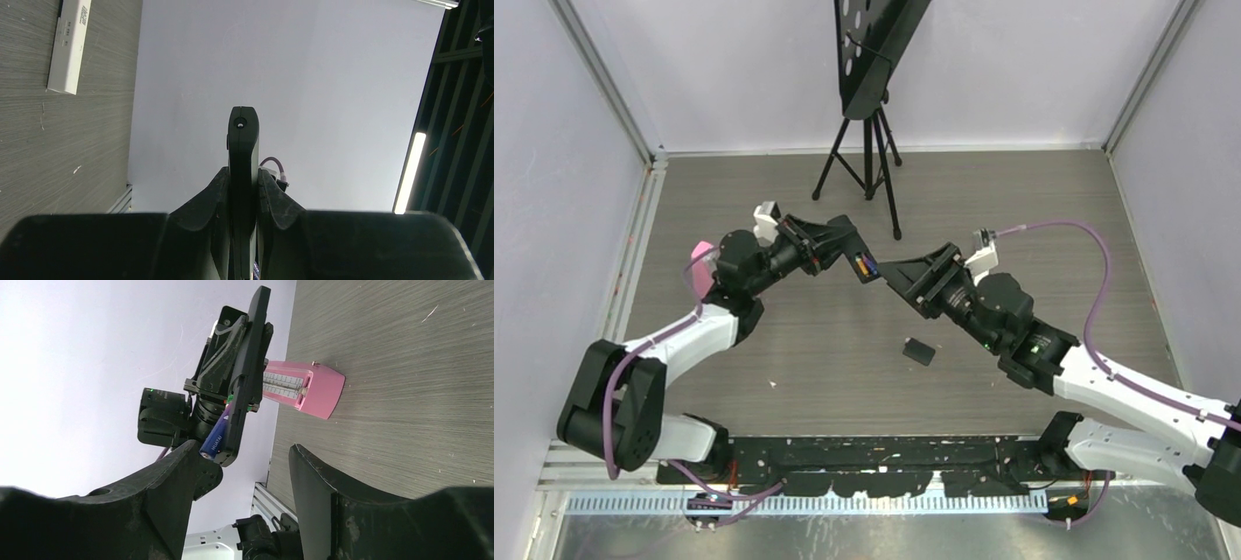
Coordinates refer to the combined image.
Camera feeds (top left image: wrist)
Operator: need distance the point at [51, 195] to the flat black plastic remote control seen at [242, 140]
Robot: The 3D distance between the point at [51, 195] and the flat black plastic remote control seen at [242, 140] comes to 42.0 centimeters.
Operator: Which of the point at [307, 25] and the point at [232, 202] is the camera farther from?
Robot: Comparing the point at [232, 202] and the point at [307, 25], the more distant object is the point at [307, 25].
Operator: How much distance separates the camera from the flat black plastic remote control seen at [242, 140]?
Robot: Measured from the camera, the flat black plastic remote control seen at [242, 140] is 10.4 centimeters away.
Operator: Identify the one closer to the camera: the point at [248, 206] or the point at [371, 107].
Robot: Depth-wise, of the point at [248, 206] and the point at [371, 107], the nearer is the point at [248, 206].
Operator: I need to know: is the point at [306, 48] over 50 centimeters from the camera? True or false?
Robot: true
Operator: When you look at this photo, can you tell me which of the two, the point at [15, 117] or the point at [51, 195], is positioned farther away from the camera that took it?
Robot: Of the two, the point at [15, 117] and the point at [51, 195], the farther is the point at [51, 195].
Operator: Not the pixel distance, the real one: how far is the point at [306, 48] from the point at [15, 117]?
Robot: The point at [306, 48] and the point at [15, 117] sit about 71.9 centimeters from each other.
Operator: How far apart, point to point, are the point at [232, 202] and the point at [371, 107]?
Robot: The straight-line distance between the point at [232, 202] and the point at [371, 107] is 86.3 centimeters.
